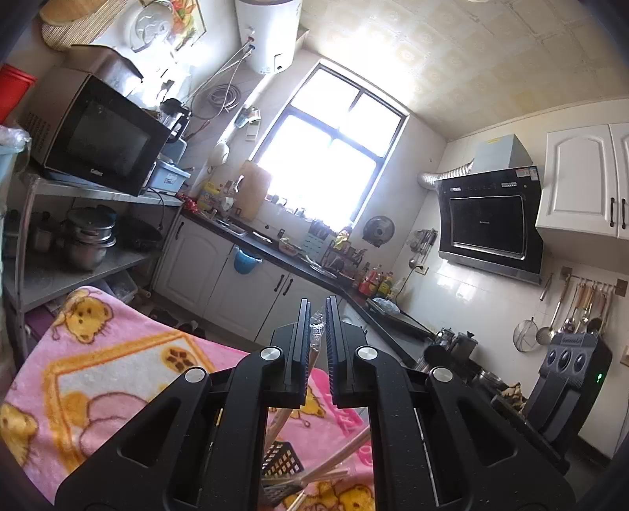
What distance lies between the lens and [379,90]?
2097mm

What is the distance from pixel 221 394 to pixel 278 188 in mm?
2157

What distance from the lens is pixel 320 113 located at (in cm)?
213.9

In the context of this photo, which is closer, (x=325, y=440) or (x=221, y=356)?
(x=325, y=440)

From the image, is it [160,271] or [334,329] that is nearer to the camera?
[334,329]

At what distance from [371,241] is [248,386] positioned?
2.20 meters

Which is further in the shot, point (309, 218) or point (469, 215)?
point (309, 218)

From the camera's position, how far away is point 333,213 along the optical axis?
2.24 m

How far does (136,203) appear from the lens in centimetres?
130.3

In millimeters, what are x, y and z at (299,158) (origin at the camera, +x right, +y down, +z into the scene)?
(-130, -859, 2137)

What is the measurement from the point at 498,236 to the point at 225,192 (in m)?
1.80

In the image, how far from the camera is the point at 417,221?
2.23 metres

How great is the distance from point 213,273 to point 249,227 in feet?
2.07

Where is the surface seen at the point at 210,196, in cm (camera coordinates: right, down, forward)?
(-82.0, -43.6, 178.3)

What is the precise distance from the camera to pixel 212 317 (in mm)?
1519

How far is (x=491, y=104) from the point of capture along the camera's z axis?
1329 mm

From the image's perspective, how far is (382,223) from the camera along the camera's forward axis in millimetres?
2183

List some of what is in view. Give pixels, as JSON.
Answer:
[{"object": "thin crinkly plastic wrapper", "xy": [315, 326]}]
